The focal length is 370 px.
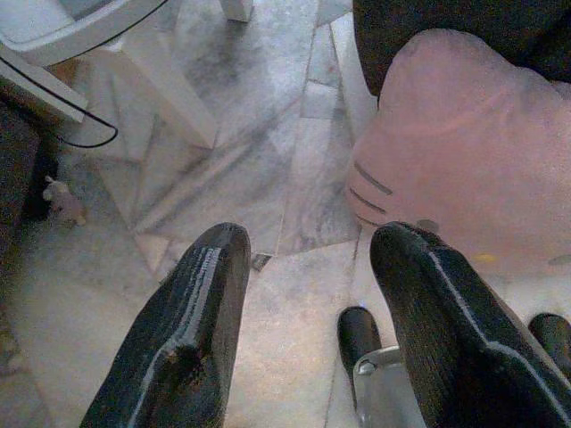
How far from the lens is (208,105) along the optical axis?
0.749 m

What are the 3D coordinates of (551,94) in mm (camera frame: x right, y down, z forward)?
(280, -125, 385)

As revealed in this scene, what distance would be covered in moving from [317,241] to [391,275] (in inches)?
22.98

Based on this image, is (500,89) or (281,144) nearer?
(500,89)

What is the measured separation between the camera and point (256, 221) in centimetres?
69.3

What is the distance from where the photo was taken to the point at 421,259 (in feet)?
0.238

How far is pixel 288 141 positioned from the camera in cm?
71.8

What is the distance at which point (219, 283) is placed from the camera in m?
0.068

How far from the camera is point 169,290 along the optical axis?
0.067 meters

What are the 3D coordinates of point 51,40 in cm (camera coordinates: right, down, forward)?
(-20.8, -15.1, 31.6)

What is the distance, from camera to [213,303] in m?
0.064

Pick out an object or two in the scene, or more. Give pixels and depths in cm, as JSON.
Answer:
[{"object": "floor", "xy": [268, 178], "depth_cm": 70.7}]

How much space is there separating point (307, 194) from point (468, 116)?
345 millimetres

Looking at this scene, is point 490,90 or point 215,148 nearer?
point 490,90

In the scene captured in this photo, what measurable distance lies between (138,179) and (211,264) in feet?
2.397

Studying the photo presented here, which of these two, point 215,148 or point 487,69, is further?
point 215,148

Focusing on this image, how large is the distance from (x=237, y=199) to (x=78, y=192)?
1.121ft

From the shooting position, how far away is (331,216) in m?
0.680
